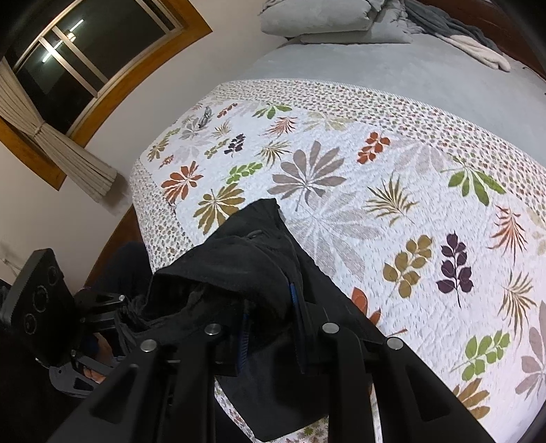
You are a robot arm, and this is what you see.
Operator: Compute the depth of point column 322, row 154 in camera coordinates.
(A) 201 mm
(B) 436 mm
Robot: B
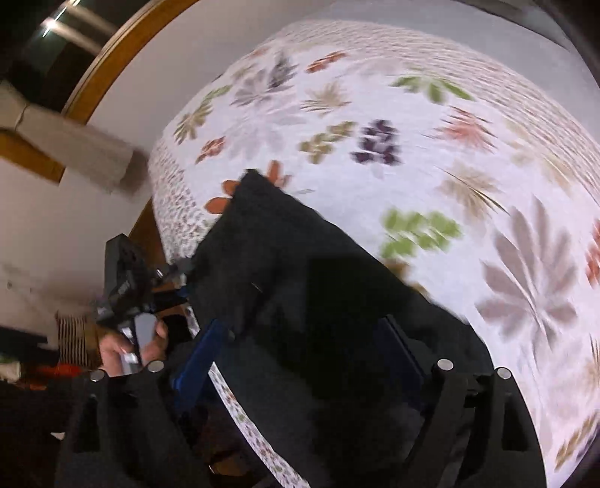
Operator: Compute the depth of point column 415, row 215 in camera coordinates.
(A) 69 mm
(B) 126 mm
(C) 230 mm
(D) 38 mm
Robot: C
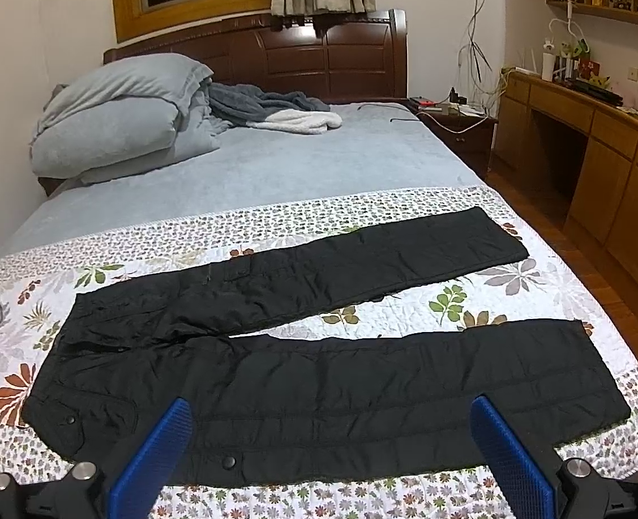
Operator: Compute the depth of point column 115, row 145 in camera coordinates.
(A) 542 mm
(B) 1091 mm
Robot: B
